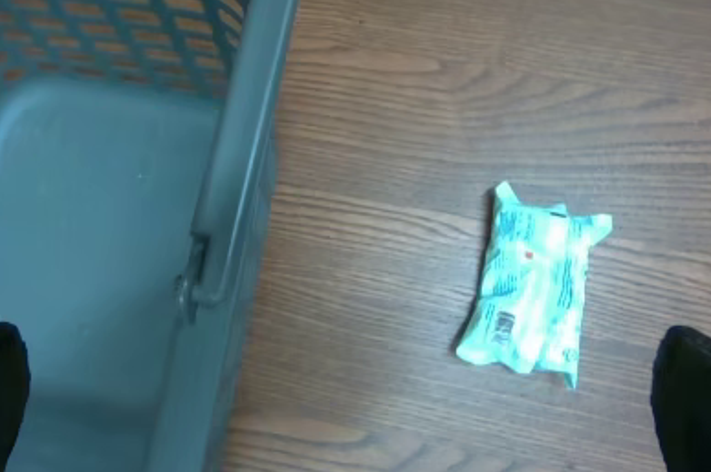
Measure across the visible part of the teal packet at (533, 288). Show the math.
Physical size ≈ 11.4 cm
Edge pixels: (514, 372), (552, 208)
Apparent size = √((552 − 514)² + (372 − 208)²) = 168 px
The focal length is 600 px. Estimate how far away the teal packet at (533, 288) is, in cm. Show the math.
Depth = focal length × physical size ÷ apparent size = 600 × 11.4 ÷ 168 = 40.7 cm
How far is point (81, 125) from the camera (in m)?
0.455
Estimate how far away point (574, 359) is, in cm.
39.4
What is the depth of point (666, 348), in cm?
8.7
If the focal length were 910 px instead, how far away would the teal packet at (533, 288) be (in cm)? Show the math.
Depth = focal length × physical size ÷ apparent size = 910 × 11.4 ÷ 168 = 61.8 cm
